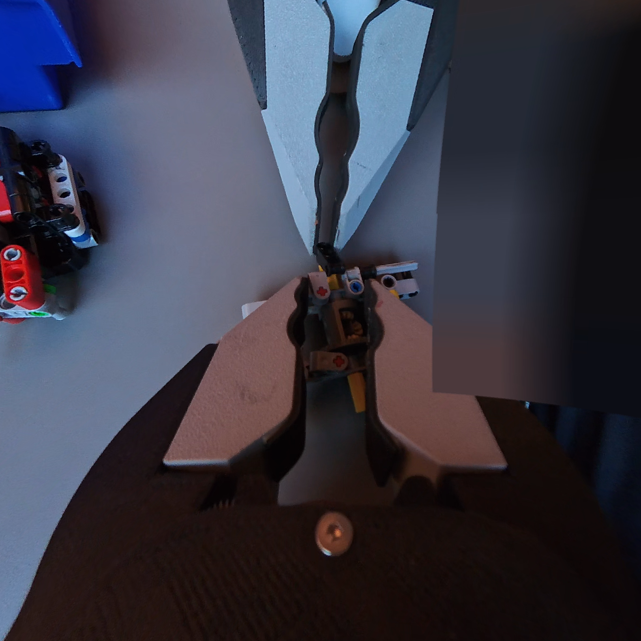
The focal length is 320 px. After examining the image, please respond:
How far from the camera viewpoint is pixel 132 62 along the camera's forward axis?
7.45 inches

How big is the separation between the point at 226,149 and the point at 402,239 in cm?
11.4

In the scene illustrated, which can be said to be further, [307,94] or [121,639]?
[307,94]

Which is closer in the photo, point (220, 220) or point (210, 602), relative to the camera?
point (210, 602)

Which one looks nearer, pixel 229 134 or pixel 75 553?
pixel 75 553

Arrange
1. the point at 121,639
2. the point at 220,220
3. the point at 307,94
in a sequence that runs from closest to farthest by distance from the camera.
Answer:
the point at 121,639 → the point at 307,94 → the point at 220,220

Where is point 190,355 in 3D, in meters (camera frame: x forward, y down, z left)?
(0.148, 0.016, 0.057)

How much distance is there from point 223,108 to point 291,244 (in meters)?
0.10

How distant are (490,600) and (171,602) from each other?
0.141 feet

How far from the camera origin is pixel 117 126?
17.5 cm

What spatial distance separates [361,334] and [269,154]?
4.89 inches

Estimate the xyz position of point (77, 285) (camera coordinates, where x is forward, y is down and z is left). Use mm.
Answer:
(148, -16, 107)

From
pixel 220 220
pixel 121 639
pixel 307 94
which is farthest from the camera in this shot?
pixel 220 220

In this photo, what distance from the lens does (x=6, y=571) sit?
0.12 m

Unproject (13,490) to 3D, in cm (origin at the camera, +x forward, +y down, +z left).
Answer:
(12.4, 6.1, 11.0)

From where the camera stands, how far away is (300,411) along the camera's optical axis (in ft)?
0.25

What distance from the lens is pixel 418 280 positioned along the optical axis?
18.0 centimetres

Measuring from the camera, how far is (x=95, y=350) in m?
0.14

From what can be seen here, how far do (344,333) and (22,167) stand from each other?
140mm

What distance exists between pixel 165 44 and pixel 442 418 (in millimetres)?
260

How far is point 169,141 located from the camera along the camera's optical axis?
0.584 ft

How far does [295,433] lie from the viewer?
7.4cm

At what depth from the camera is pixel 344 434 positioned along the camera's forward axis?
0.15 meters
